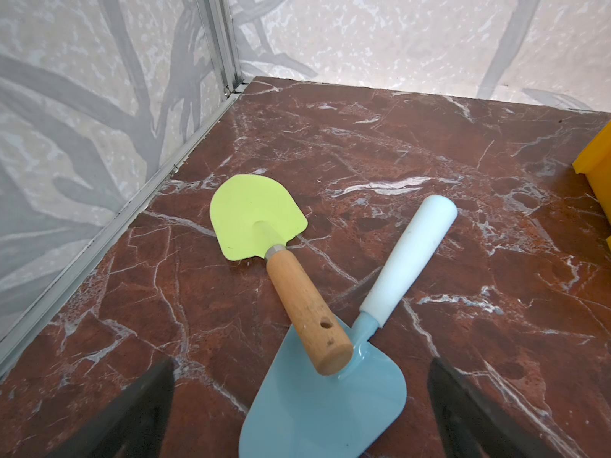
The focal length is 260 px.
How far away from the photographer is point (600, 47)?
30.2 cm

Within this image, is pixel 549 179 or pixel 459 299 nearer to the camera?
pixel 459 299

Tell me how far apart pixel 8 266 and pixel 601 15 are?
630 mm

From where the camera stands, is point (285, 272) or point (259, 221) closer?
point (285, 272)

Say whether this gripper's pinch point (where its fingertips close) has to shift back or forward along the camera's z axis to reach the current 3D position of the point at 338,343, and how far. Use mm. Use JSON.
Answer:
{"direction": "forward", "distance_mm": 34}

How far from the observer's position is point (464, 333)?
0.17m

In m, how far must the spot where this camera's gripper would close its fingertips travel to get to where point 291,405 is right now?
0.05

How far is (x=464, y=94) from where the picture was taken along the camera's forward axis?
0.37 m

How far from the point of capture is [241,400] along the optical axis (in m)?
0.15

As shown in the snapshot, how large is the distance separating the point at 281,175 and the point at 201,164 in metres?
0.09

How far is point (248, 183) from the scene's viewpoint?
0.25m

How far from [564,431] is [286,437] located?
0.482ft

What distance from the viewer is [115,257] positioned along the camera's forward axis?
0.679 feet

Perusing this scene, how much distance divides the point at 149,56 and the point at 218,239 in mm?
251

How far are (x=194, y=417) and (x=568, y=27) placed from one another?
1.653 feet

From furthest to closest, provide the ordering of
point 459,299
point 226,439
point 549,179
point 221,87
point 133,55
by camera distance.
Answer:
point 221,87, point 133,55, point 549,179, point 459,299, point 226,439

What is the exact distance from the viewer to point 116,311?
0.18m

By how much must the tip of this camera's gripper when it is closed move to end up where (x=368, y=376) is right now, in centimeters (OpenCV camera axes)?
(3.7, 2.7, 4.9)

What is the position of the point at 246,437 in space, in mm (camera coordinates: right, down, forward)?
(-27, 91, 120)

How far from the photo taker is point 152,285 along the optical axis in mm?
191

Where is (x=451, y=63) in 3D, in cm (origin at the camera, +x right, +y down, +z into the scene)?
(19.8, -21.0, 35.1)

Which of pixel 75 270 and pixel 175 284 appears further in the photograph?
pixel 75 270

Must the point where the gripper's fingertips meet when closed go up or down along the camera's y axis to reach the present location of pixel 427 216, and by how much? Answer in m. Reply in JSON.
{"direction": "up", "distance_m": 0.058}

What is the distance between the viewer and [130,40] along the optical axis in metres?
0.28

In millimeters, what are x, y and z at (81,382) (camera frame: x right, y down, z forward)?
(-137, 88, 154)

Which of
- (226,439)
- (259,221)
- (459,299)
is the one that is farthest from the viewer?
(259,221)

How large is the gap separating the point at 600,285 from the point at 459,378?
194mm
